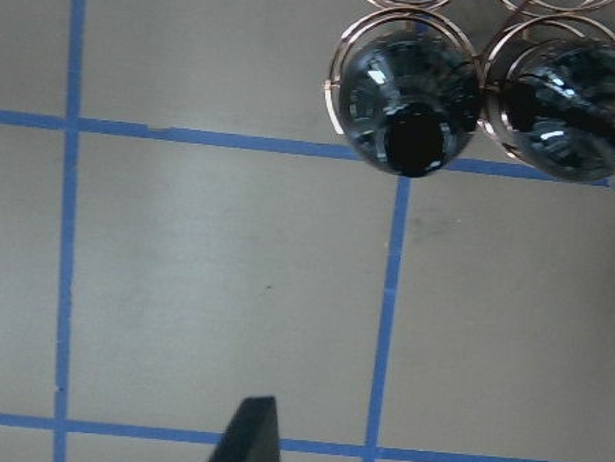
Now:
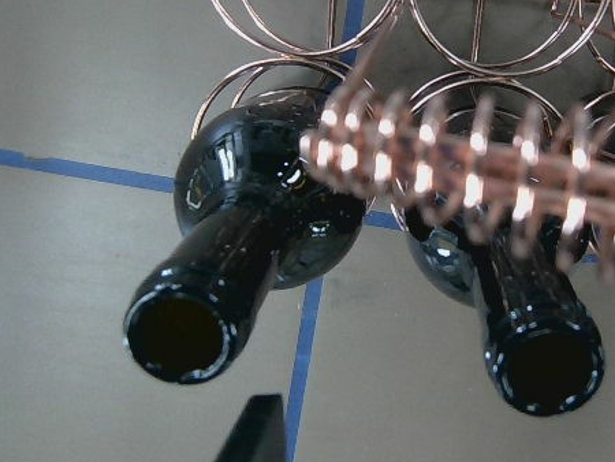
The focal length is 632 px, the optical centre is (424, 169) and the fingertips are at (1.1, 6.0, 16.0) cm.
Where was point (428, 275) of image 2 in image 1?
[537, 160]
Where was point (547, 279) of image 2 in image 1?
out of view
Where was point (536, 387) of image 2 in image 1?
out of view
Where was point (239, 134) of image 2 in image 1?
[381, 56]
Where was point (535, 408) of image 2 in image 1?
out of view
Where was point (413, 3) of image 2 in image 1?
out of view
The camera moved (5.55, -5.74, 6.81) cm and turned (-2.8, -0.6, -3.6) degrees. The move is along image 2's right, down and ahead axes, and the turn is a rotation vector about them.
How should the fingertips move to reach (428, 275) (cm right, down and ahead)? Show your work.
Same point in image 1: (537, 160)
Lens distortion: small
With the camera's turn undone = (537, 160) rotated by (2.8, 0.6, 3.6) degrees = (545, 136)
Disparity in y = 136 - 275 = -139 px
Pixels from centre = 136 - 169 = -33 px
Depth = (focal length * move down - pixels from centre * move ahead) / disparity = (632 * (-5.74) - (-33) * 6.81) / (-139) = (-3627.68 - (-224.73)) / (-139) = -3402.95 / (-139) = 24.5 cm
Right of the camera = (x - centre x) * depth / focal length = (428 - 424) * 24.5 / 632 = 0.2 cm
Down from the camera = (y - centre y) * depth / focal length = (275 - 169) * 24.5 / 632 = 4.1 cm
From the fingertips = (right, down, depth) - fingertips = (0.2, 4.1, 24.5) - (1.1, 6.0, 16.0) = (-0.9, -1.9, 8.5) cm
Would the fingertips close on that exact spot? no
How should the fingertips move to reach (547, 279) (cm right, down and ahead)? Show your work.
Same point in image 1: out of view, so can't triangulate
Estimated depth ≈ 16.6 cm
Right of the camera = (x - centre x) * depth / focal length = (547 - 424) * 16.6 / 632 = 3.2 cm
Down from the camera = (y - centre y) * depth / focal length = (279 - 169) * 16.6 / 632 = 2.9 cm
From the fingertips = (right, down, depth) - fingertips = (3.2, 2.9, 16.6) - (1.1, 6.0, 16.0) = (2.1, -3.1, 0.6) cm
Would the fingertips close on that exact spot? no
